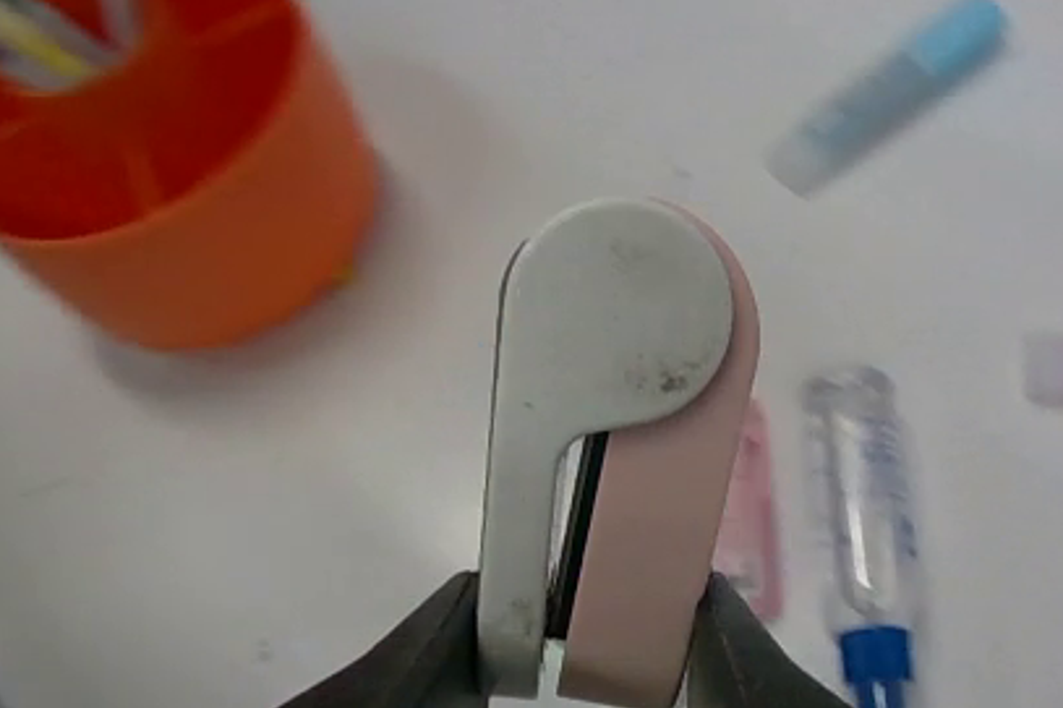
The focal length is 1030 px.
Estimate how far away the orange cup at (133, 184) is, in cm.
37.2
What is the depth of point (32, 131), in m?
0.35
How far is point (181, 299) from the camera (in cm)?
37.5
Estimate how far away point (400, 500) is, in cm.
38.5
